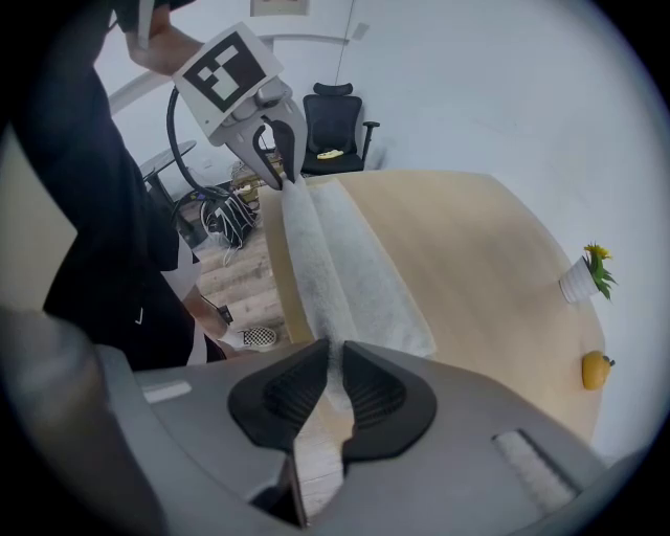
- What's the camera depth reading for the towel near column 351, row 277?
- I'd estimate 17.3 centimeters.
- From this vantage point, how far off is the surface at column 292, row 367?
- The camera is 7.1 centimeters from the surface at column 292, row 367.
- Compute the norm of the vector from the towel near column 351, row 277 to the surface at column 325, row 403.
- About 12.5 centimeters.
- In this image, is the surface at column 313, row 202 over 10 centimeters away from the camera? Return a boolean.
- True
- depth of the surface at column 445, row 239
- The camera is 22.3 centimeters from the surface at column 445, row 239.
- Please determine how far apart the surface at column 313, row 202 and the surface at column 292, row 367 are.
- Just about 23.0 centimeters.
